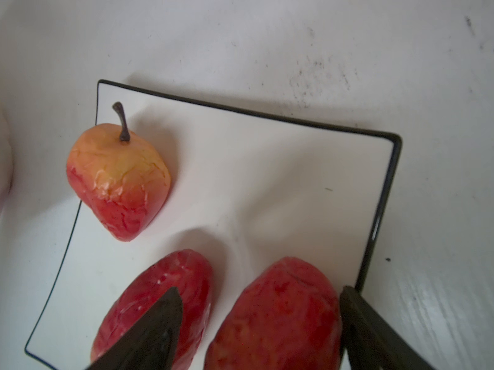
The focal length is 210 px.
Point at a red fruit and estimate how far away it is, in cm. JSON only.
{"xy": [281, 328], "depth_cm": 7.7}
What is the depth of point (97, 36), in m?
0.217
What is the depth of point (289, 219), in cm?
11.5
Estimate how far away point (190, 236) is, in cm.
14.2
